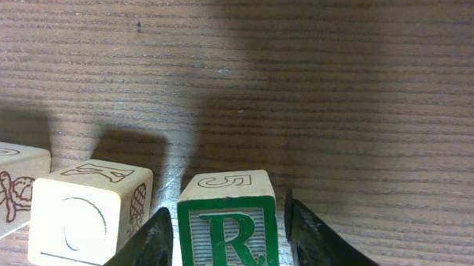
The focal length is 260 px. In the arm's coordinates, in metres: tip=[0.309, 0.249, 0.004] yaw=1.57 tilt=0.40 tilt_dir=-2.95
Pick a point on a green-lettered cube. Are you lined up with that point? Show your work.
Green-lettered cube: at (227, 200)
Going straight down, the gripper lands at: (221, 226)
Error right in the picture ≈ 0.003 m
Error up in the picture ≈ 0.015 m
Picture right, in the arm's axes = (cos(yaw), sin(yaw)) = (cos(1.57), sin(1.57)) = (0.001, 1.000)
Picture up, in the arm's axes = (-sin(yaw), cos(yaw)) = (-1.000, 0.001)
Move = error right · picture right + error up · picture up = 0.003 · (0.001, 1.000) + 0.015 · (-1.000, 0.001) = (-0.015, 0.003) m
New position = tip + move = (0.309, 0.249) + (-0.015, 0.003) = (0.294, 0.252) m
Length of the move = √((-0.015)² + 0.003²) = 0.015 m
Lined up (within 0.02 m)? 0.015 < 0.02, so yes
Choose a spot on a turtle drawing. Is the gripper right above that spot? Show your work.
Turtle drawing: at (15, 194)
Going straight down, the gripper lands at: (221, 226)
Error right in the picture ≈ -0.077 m
Error up in the picture ≈ 0.011 m
Picture right, in the arm's axes = (cos(yaw), sin(yaw)) = (cos(1.57), sin(1.57)) = (0.001, 1.000)
Picture up, in the arm's axes = (-sin(yaw), cos(yaw)) = (-1.000, 0.001)
Move = error right · picture right + error up · picture up = -0.077 · (0.001, 1.000) + 0.011 · (-1.000, 0.001) = (-0.011, -0.077) m
New position = tip + move = (0.309, 0.249) + (-0.011, -0.077) = (0.298, 0.172) m
Length of the move = √((-0.011)² + (-0.077)²) = 0.078 m
Lined up (within 0.02 m)? 0.078 ≥ 0.02, so no
